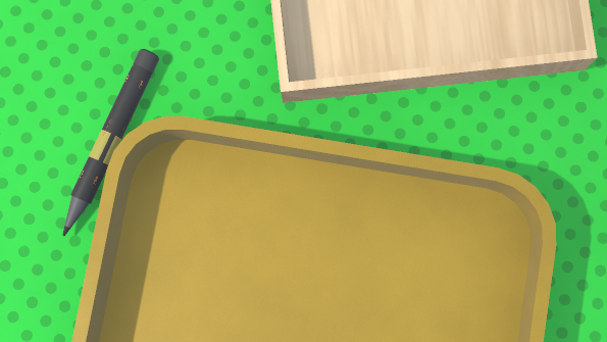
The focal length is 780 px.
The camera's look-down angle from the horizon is 79 degrees.
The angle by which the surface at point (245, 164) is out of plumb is 90 degrees.
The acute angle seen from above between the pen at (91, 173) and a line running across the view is 66 degrees.
